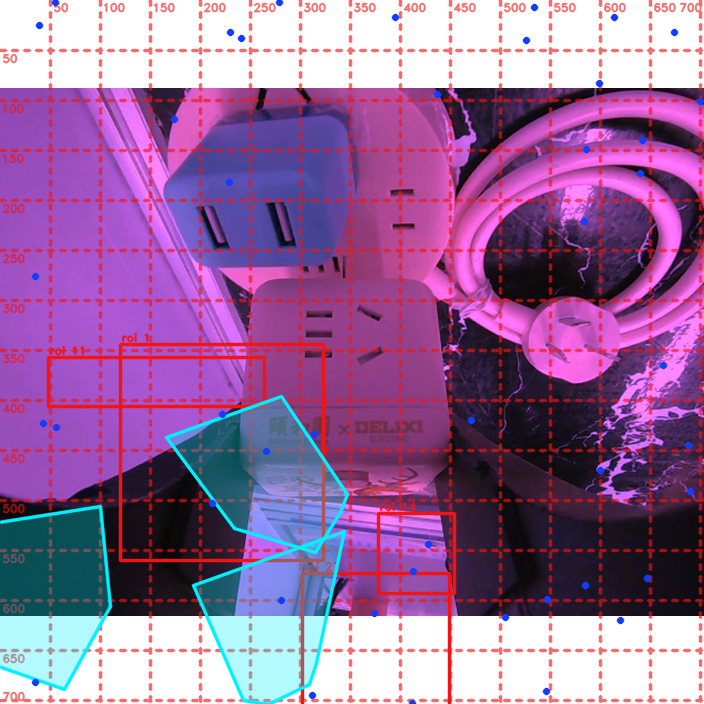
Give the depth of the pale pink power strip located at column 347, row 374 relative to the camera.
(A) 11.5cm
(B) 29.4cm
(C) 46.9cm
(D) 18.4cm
A
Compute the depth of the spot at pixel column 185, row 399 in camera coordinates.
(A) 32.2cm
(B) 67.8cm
A
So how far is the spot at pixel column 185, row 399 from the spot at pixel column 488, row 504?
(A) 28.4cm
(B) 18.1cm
A
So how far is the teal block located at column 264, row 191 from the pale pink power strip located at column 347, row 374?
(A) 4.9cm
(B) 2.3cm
A
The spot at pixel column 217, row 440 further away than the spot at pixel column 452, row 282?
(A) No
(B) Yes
A
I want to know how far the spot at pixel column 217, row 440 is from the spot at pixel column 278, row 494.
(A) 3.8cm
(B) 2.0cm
A
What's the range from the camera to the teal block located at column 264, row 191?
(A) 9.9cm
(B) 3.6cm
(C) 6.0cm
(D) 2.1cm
A
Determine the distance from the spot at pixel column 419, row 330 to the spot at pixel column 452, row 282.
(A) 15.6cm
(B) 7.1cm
B
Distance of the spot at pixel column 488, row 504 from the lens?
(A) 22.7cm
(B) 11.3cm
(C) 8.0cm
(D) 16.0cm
C
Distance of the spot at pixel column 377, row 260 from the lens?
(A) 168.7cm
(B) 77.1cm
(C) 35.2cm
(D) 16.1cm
D
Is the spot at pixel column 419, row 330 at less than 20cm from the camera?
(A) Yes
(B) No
A
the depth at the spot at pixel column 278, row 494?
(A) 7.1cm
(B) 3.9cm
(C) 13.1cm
C
